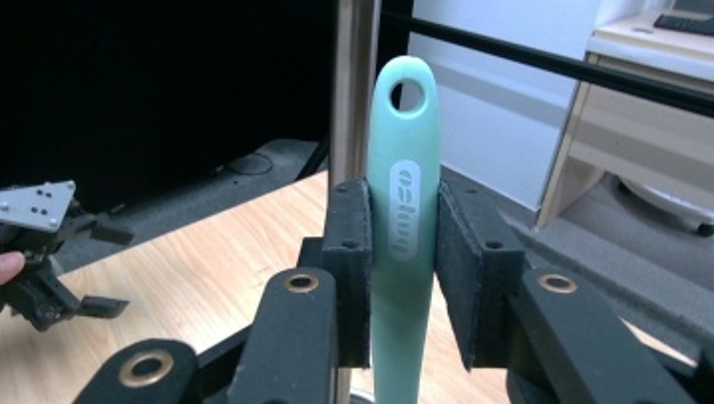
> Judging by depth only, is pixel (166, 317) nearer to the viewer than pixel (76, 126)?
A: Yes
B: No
A
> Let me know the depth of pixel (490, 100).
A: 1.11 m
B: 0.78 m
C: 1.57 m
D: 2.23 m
C
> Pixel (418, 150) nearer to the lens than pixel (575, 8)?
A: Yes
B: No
A
